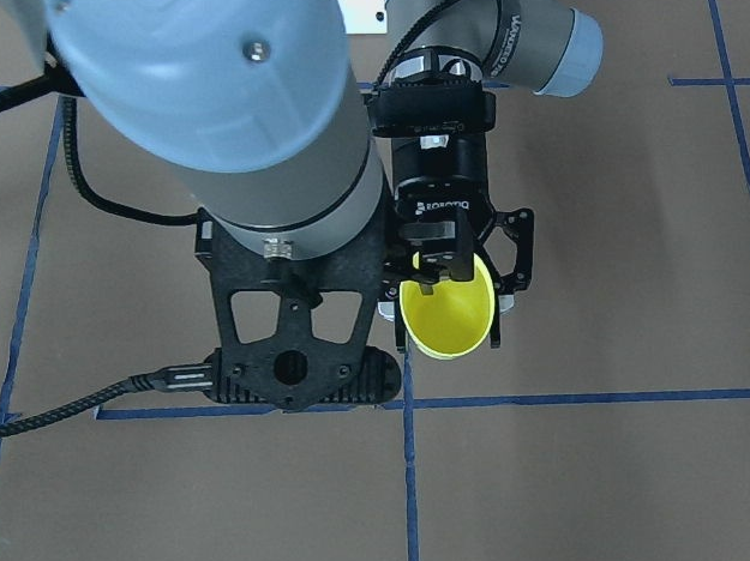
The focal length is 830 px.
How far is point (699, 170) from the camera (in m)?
0.966
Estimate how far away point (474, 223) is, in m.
0.628
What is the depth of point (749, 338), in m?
0.882
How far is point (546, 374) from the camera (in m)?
0.854
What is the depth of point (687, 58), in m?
1.030
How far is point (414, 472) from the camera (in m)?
0.808
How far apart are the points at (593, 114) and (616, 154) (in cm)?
6.0
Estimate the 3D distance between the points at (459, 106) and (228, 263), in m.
0.298
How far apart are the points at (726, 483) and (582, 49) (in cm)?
43.7
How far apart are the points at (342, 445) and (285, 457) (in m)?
0.057
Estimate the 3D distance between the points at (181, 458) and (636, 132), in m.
0.620
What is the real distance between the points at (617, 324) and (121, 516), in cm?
52.7
